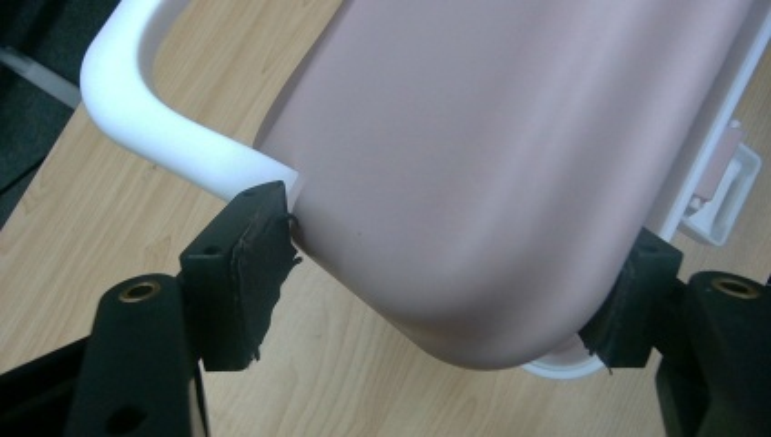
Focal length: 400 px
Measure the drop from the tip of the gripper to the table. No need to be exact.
198 millimeters

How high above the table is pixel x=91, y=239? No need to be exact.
0 millimeters

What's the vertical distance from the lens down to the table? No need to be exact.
301 millimeters

